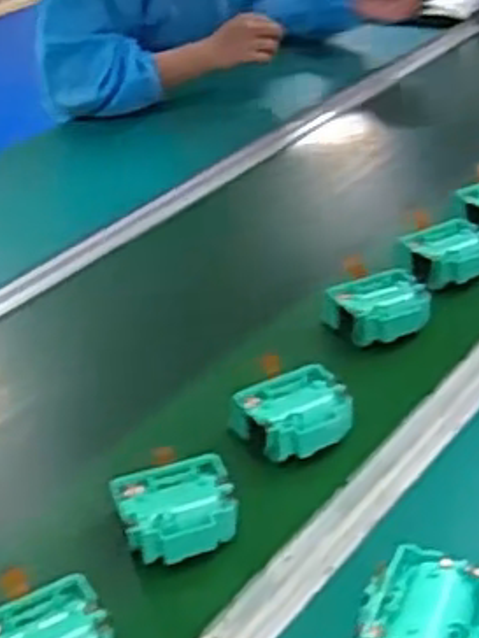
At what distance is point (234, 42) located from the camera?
142.6 cm

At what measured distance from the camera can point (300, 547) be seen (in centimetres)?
66.1

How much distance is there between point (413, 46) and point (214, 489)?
3.880 feet

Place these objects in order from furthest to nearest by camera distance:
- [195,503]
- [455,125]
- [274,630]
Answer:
[455,125] → [195,503] → [274,630]

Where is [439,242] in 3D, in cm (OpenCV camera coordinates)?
(19.1, -7.4, 96.2)

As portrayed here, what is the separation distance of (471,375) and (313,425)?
16.2cm

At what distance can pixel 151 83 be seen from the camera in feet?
4.548

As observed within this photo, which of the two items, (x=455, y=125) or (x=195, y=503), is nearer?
(x=195, y=503)

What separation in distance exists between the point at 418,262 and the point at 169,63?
23.94 inches

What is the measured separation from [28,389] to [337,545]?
1.644 meters

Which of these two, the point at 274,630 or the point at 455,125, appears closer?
the point at 274,630

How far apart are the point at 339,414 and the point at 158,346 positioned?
4.994ft

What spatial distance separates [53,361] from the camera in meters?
2.225

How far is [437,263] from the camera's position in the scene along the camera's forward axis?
933mm

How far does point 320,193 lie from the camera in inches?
83.39

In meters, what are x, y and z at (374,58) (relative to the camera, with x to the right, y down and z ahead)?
(0.217, -0.420, 1.592)

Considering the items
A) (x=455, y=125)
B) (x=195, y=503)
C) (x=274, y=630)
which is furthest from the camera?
(x=455, y=125)

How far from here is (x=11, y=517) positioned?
2.245m

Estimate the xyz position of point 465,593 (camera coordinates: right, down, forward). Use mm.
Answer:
(128, 155, 585)

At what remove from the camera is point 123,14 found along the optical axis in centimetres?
140.4

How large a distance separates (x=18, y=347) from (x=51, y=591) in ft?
5.399

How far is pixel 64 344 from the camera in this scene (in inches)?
87.52
